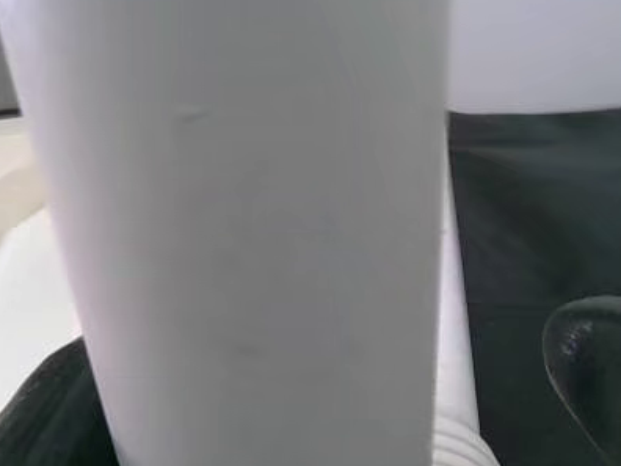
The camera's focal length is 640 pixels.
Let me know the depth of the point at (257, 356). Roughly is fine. 0.05 meters.
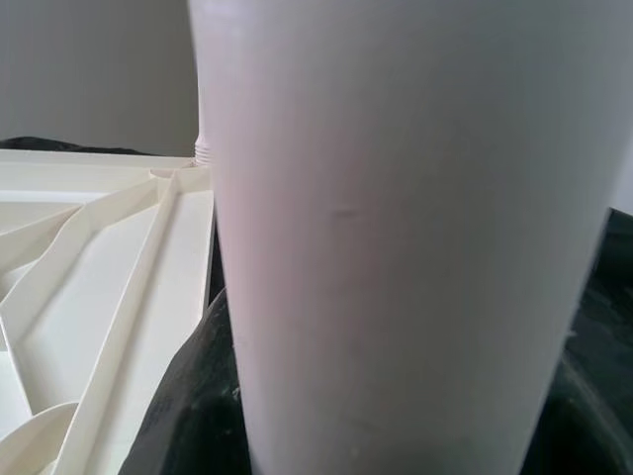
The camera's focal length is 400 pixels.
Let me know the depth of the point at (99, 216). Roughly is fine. 0.39 meters.
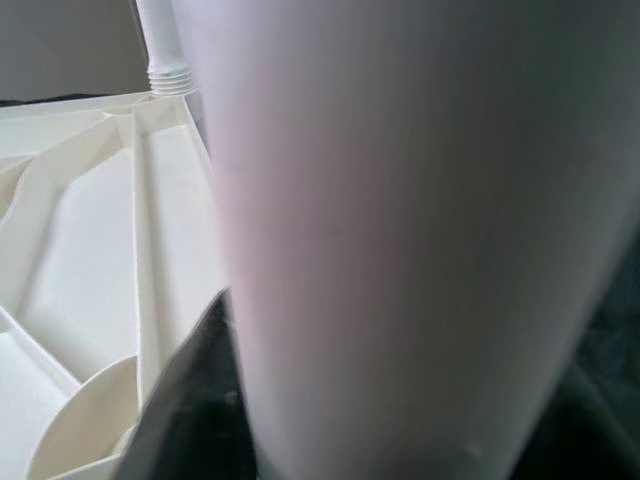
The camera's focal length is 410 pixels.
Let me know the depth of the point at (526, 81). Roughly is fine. 0.06 meters.
